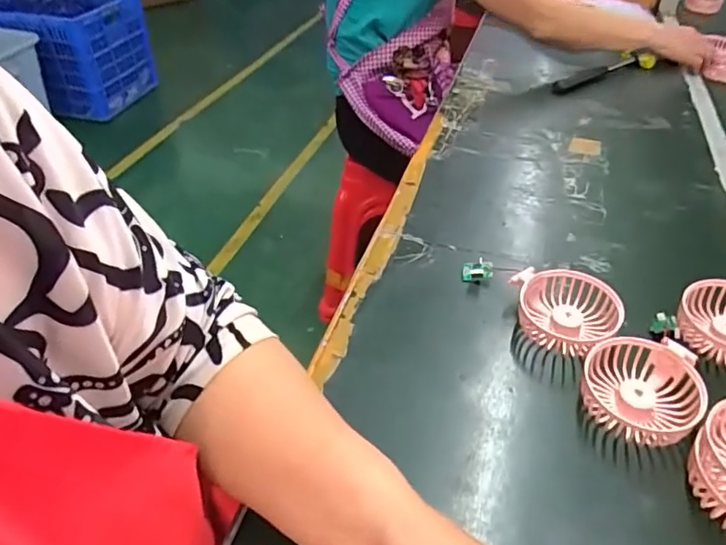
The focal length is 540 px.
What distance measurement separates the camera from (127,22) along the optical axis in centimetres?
194.9

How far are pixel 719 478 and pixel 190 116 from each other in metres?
2.198

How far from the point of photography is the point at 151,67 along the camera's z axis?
6.787 ft

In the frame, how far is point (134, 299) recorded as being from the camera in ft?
0.910

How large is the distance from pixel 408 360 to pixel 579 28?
72.1 centimetres

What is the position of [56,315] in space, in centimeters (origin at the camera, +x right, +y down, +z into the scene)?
(-12.7, 1.8, 23.6)

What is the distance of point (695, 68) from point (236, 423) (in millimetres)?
1019

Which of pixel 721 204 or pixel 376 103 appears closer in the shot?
pixel 721 204

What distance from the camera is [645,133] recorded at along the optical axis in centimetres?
76.8

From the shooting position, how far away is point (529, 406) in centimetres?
43.5

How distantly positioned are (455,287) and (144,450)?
35.7 cm

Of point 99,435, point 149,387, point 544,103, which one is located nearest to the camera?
point 99,435

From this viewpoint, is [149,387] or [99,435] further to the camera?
[149,387]

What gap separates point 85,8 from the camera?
197.0cm

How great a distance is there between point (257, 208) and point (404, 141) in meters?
0.830

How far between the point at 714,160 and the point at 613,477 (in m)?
0.518

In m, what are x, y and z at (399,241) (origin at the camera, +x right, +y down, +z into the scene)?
(0.041, -0.034, 0.594)

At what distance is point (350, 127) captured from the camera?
1.079 meters

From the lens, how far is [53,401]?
22.7cm

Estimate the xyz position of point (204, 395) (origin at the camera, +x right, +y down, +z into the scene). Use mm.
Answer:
(-94, 74, 334)

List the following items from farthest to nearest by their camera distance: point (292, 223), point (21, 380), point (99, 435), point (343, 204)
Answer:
point (292, 223), point (343, 204), point (99, 435), point (21, 380)

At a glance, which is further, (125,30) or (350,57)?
(125,30)

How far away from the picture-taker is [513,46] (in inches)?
41.48
